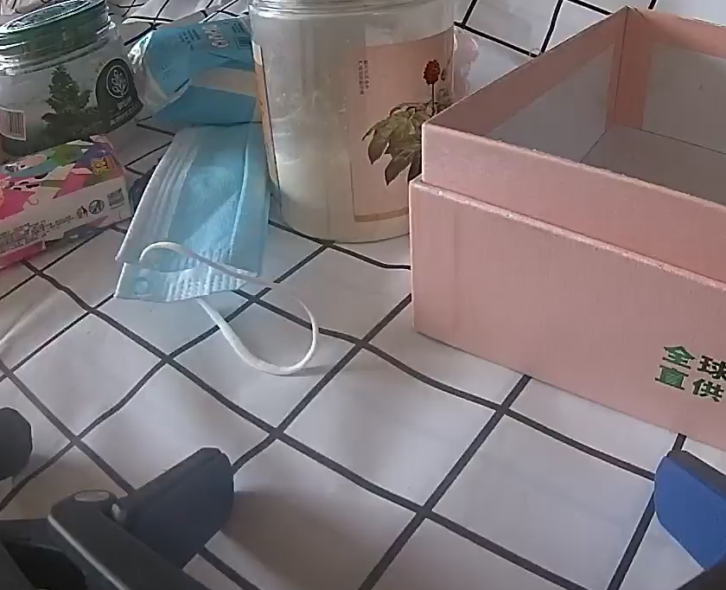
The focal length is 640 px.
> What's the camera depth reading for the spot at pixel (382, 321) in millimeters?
Maybe 205mm.
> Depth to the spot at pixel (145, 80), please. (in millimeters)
About 315mm.
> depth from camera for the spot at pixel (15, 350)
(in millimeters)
208mm, roughly.
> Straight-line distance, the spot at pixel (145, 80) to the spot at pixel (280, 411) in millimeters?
roughly 220mm
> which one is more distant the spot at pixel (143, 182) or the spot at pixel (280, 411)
My answer is the spot at pixel (143, 182).
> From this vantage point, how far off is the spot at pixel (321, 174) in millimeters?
The depth is 225mm.
